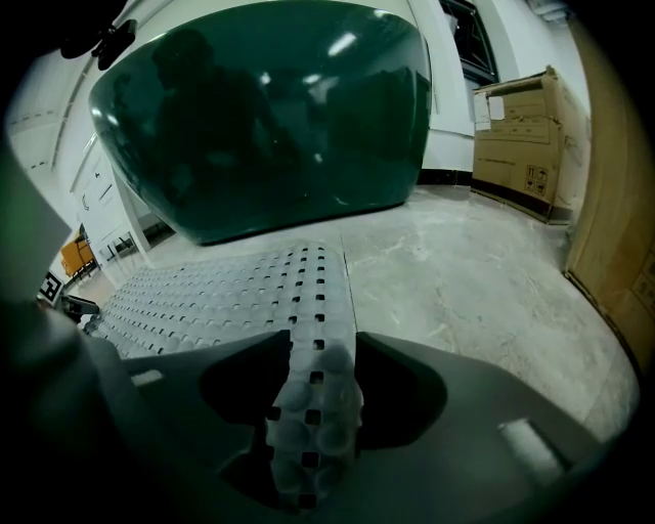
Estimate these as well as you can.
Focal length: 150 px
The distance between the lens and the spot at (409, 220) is 37.1 cm.
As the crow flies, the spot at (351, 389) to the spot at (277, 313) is 11.4 cm.
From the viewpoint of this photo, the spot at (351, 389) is 9.5 cm away.
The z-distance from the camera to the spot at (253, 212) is 36.6 cm.
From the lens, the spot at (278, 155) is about 28.1 cm away.
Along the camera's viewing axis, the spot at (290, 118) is 23.2 cm out.
